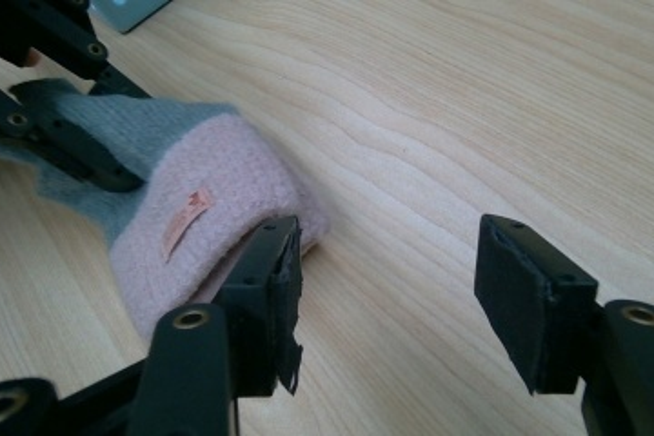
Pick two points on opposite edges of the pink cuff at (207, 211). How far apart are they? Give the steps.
Actual size: about 8.2 cm
Edge pixels: (113, 265), (287, 167)
Size in pixels = sqrt((287 - 113)^2 + (265 - 167)^2) = 200 px
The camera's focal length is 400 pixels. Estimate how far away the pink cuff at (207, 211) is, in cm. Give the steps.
Distance from the camera = focal length * actual size / size in pixels = 400 * 8.2 / 200 = 16.4 cm
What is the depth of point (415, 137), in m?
0.20
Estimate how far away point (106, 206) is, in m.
0.18
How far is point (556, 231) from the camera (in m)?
0.17
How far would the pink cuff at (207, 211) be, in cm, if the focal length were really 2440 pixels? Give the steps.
Distance from the camera = focal length * actual size / size in pixels = 2440 * 8.2 / 200 = 100.0 cm
